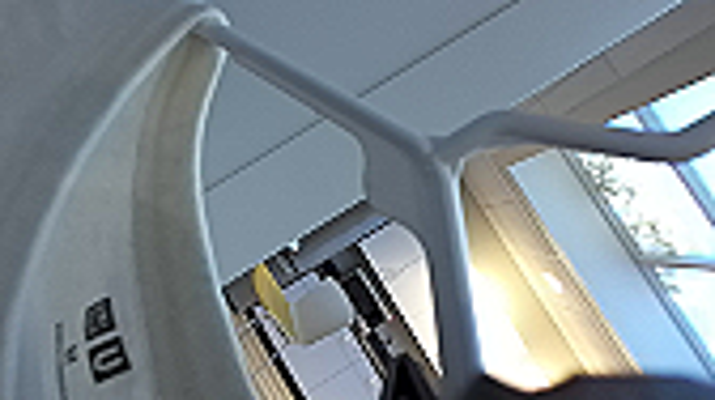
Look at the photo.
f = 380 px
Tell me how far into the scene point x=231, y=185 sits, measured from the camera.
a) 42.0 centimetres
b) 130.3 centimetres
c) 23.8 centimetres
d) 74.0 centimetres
a
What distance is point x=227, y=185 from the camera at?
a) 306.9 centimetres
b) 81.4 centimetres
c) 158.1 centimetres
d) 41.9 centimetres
d
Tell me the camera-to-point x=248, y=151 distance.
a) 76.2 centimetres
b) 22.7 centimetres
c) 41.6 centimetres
c
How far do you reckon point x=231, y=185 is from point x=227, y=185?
0.5 centimetres
